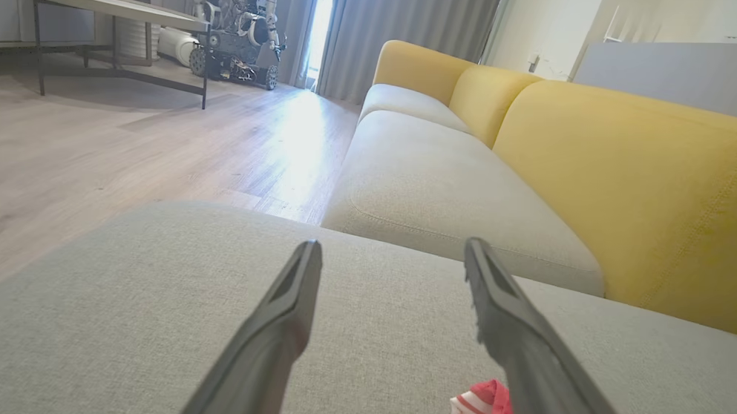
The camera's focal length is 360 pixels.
Question: Measure how much further back pixel column 349, row 120 is relative to pixel column 119, row 148. Report lengths in m.
Answer: The depth of pixel column 349, row 120 exceeds that of pixel column 119, row 148 by 1.52m.

Question: Can you tell how far pixel column 520, row 131 is from the camera, in m?
Answer: From the lens, pixel column 520, row 131 is about 1.38m away.

Question: How much larger is the depth of pixel column 425, row 56 than that of pixel column 352, row 274, in m?
Answer: Measured from the camera, pixel column 425, row 56 sits behind pixel column 352, row 274 by 2.39m.

Question: How far is pixel column 520, row 131 away from pixel column 413, row 6, in m?
Answer: Taking depth into account, pixel column 520, row 131 and pixel column 413, row 6 are 2.58m apart.

Question: How far is pixel column 95, row 290 located from pixel column 425, row 56, in m?
Answer: The distance from pixel column 95, row 290 to pixel column 425, row 56 is 2.84m.

